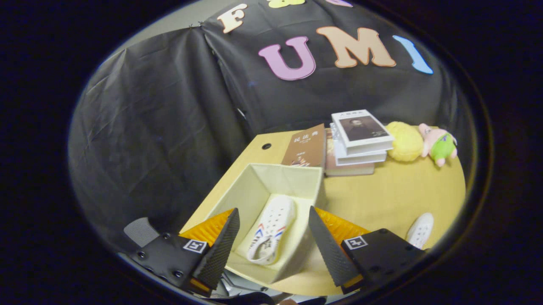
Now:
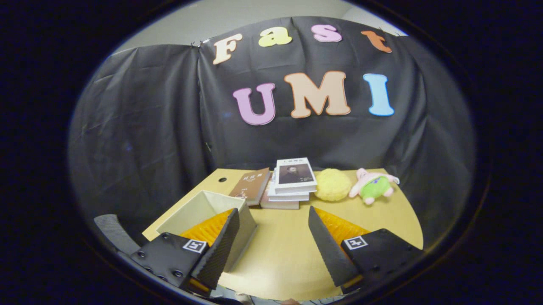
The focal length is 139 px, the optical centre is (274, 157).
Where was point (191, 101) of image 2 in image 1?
[211, 70]
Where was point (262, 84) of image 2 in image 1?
[291, 39]
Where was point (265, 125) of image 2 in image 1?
[306, 79]
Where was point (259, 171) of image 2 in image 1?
[311, 130]
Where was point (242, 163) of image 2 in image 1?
[285, 124]
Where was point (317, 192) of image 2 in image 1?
[393, 151]
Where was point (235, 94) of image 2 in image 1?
[261, 52]
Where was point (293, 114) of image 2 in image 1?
[338, 64]
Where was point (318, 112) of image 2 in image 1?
[364, 62]
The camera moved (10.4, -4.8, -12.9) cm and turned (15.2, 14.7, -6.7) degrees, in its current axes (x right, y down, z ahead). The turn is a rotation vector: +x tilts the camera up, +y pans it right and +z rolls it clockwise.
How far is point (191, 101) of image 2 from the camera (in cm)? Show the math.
Match in image 1: (211, 70)
Lens distortion: too large to triangulate
Depth by eye: about 87.3 cm
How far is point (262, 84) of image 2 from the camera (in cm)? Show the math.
Match in image 1: (291, 39)
Lens distortion: too large to triangulate
Depth by eye: about 80.1 cm
